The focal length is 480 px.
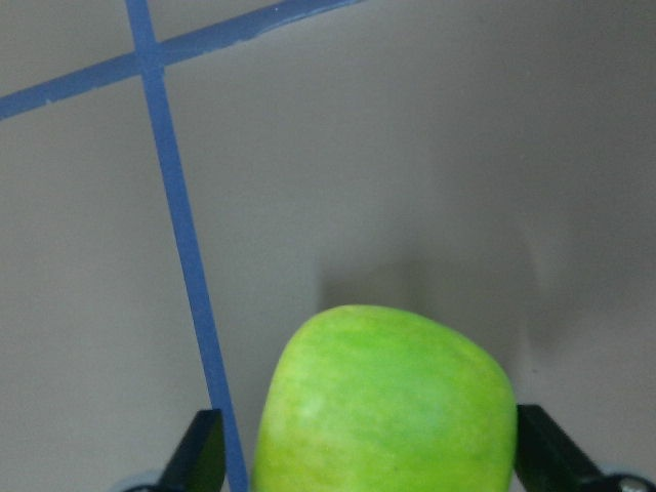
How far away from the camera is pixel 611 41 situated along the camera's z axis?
15.7cm

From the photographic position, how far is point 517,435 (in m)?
0.142

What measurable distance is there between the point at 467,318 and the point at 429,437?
56 millimetres

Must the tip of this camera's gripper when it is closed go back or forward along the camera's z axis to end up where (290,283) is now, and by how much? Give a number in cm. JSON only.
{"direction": "forward", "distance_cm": 3.6}

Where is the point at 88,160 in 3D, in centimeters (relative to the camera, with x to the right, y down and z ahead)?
(-10.9, -3.9, 21.5)

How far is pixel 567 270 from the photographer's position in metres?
0.168

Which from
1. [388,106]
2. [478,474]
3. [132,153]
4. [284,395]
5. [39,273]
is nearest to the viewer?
[478,474]

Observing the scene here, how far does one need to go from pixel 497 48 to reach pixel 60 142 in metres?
0.190

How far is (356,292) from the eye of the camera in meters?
0.189

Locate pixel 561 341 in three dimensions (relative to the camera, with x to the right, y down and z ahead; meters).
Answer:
(0.083, 0.034, 0.171)

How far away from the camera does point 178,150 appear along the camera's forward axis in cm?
20.2

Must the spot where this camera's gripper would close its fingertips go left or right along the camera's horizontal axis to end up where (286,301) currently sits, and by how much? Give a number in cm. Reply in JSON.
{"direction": "left", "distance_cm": 3.0}

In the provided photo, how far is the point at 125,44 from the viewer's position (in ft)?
0.669

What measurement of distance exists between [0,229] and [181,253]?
0.101 metres

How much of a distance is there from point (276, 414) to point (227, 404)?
6.2 cm

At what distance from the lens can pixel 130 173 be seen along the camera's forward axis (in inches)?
8.26

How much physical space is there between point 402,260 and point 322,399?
6.3 cm

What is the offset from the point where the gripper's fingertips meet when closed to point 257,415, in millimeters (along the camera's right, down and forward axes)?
(-43, 16, 46)

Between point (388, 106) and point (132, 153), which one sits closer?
point (388, 106)

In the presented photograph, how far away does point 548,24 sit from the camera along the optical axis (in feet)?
0.529

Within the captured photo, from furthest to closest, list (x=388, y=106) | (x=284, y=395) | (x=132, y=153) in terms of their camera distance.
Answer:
(x=132, y=153), (x=388, y=106), (x=284, y=395)

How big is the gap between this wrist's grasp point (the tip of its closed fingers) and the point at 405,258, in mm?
60

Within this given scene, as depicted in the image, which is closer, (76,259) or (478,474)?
(478,474)

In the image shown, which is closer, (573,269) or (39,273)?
(573,269)

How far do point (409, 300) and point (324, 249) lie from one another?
3.9 centimetres

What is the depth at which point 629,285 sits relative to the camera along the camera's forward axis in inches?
6.43

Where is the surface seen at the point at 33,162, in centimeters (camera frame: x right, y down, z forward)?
(-13.9, -3.9, 22.3)
